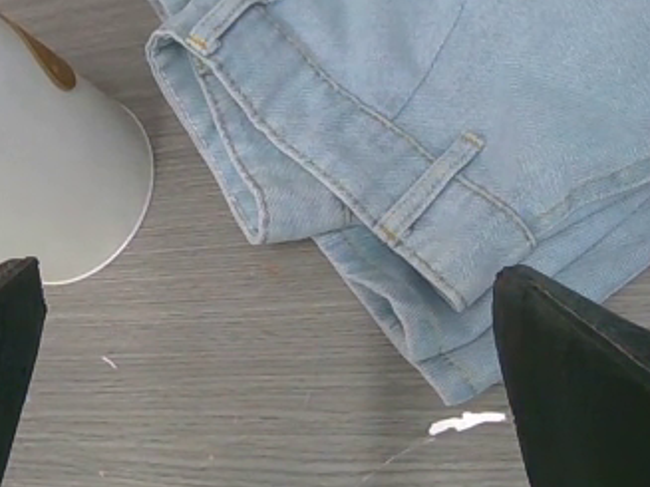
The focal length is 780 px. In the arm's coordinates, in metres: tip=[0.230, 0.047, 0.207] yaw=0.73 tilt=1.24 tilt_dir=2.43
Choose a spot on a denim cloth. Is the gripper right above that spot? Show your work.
Denim cloth: at (448, 58)
Where the gripper would land: (417, 370)
Offset right in the image ≈ 0.019 m
Offset up in the image ≈ 0.136 m
Image right, in the arm's axes = (cos(yaw), sin(yaw)) = (cos(0.73), sin(0.73)) = (0.745, 0.667)
Image up, in the arm's axes = (-sin(yaw), cos(yaw)) = (-0.667, 0.745)
Move = offset right * image right + offset up * image up = 0.019 * (0.745, 0.667) + 0.136 * (-0.667, 0.745) = (-0.077, 0.114) m
Target = tip + move = (0.230, 0.047) + (-0.077, 0.114) = (0.153, 0.161) m
Distance to move = sqrt((-0.077)^2 + 0.114^2) = 0.138 m
Lined up (within 0.02 m)? 0.138 >= 0.02, so no
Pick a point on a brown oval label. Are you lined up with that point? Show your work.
Brown oval label: at (54, 66)
Where the gripper would land: (417, 370)
Offset right in the image ≈ -0.140 m
Offset up in the image ≈ 0.128 m
Image right, in the arm's axes = (cos(yaw), sin(yaw)) = (cos(0.73), sin(0.73)) = (0.745, 0.667)
Image up, in the arm's axes = (-sin(yaw), cos(yaw)) = (-0.667, 0.745)
Move = offset right * image right + offset up * image up = -0.140 * (0.745, 0.667) + 0.128 * (-0.667, 0.745) = (-0.190, 0.002) m
Target = tip + move = (0.230, 0.047) + (-0.190, 0.002) = (0.040, 0.049) m
Distance to move = sqrt((-0.190)^2 + 0.002^2) = 0.190 m
Lined up (within 0.02 m)? 0.190 >= 0.02, so no
